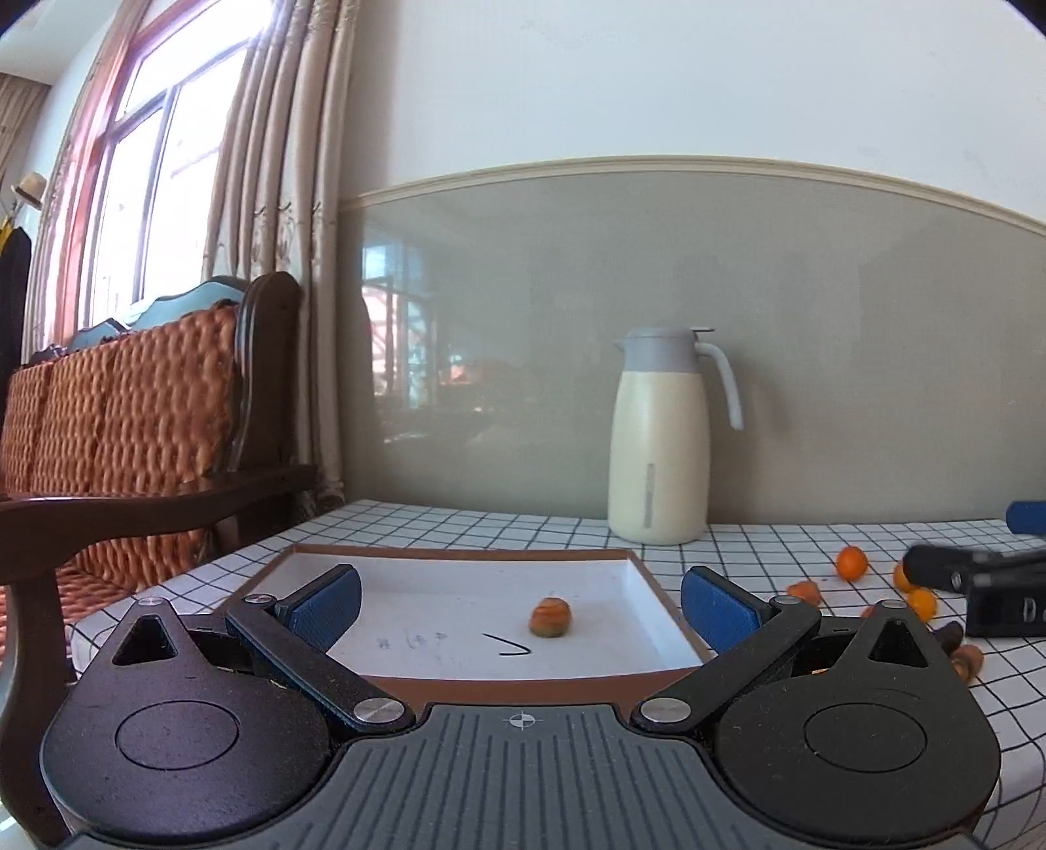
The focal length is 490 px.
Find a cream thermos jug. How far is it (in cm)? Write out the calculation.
Pixel: (661, 438)
Opposite edges: (668, 545), (686, 327)
Apparent span = sqrt((686 - 668)**2 + (545 - 327)**2) = 219 px
Real span ~ 27.6 cm
Distance = focal length * real span / apparent span = 490 * 27.6 / 219 = 61.8 cm
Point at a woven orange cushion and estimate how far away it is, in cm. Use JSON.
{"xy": [131, 406], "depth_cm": 76.4}
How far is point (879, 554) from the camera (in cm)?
49.9
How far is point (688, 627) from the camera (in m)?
0.309
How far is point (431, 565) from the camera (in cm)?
45.1
